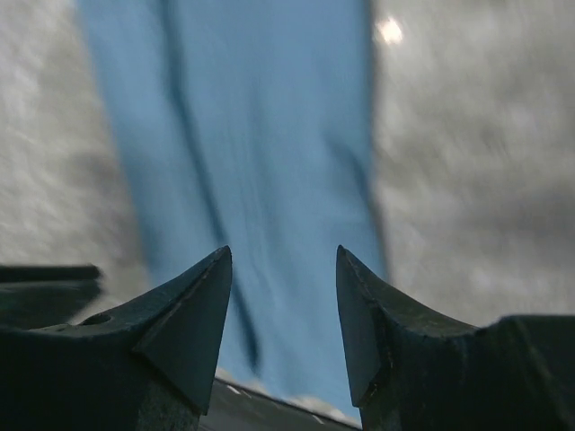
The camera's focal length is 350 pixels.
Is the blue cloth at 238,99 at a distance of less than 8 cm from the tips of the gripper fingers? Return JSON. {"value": false}
